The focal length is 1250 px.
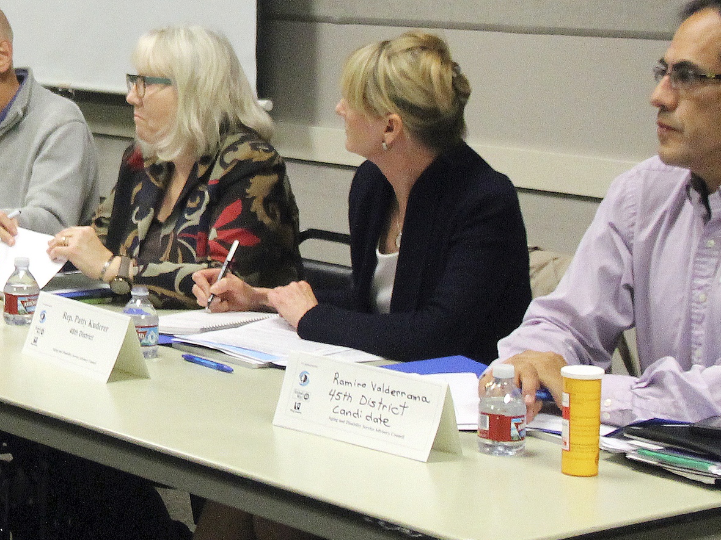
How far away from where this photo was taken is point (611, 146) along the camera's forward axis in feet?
11.6

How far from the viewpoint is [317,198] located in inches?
170

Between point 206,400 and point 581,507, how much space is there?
656 mm

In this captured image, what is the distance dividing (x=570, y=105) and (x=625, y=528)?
2.42 meters

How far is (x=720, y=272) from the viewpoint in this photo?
1912 mm

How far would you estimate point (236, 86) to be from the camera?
2.77 m

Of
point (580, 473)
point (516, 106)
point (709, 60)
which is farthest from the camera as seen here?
point (516, 106)

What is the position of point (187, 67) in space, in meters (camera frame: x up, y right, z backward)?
(0.44, -0.38, -2.73)

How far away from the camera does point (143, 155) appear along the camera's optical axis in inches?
113

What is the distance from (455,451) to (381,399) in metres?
0.12

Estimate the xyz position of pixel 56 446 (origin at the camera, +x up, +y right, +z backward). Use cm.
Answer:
(-25, -43, -176)

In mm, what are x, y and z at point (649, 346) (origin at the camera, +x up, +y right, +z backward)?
(-126, 477, -2089)

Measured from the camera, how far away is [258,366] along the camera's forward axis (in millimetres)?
2076

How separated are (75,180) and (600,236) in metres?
1.55

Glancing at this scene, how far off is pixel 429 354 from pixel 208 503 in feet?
1.51

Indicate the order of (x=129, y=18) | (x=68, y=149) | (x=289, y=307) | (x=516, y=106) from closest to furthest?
(x=289, y=307)
(x=68, y=149)
(x=516, y=106)
(x=129, y=18)

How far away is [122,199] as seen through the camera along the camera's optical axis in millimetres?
2916

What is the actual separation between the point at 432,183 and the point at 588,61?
54.5 inches

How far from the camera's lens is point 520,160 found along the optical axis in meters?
3.74

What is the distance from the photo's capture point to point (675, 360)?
185 centimetres

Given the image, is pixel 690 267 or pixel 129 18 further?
pixel 129 18

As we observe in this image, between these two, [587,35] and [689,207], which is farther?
[587,35]
